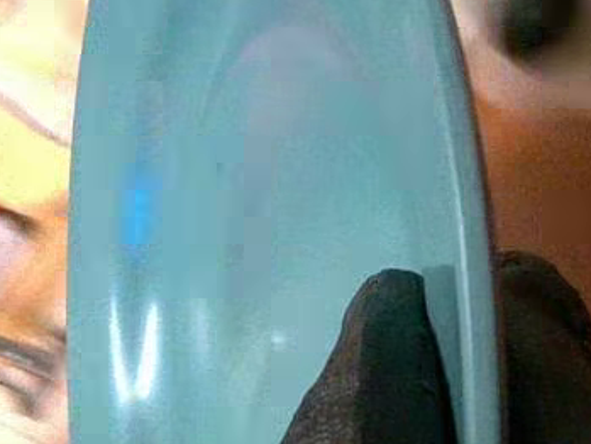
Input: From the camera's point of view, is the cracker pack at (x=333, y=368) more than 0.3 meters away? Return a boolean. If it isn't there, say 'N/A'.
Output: N/A
